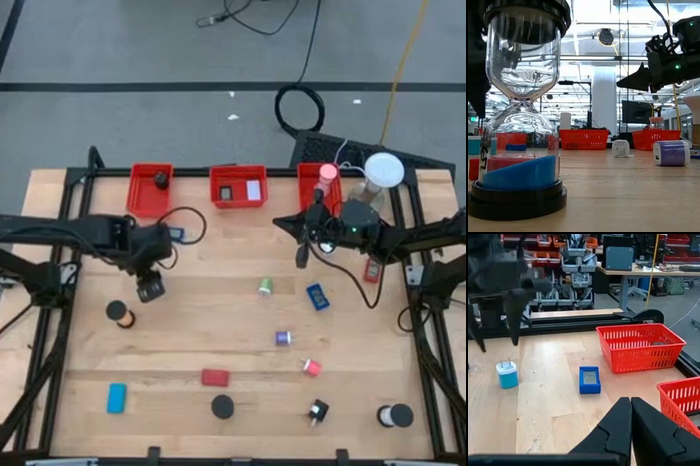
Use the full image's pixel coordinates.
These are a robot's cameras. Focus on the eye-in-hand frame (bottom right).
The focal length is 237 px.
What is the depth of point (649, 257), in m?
2.353
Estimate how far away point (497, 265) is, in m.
0.270
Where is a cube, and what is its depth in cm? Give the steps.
Position in the image: (507, 373)
Endpoints: (505, 361), (510, 388)
Apparent size = sqrt((510 - 505)^2 + (388 - 361)^2) = 27 px
Physical size ≈ 4.5 cm
Distance = focal length * physical size / apparent size = 237 * 4.5 / 27 = 39.5 cm
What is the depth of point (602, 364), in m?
0.476
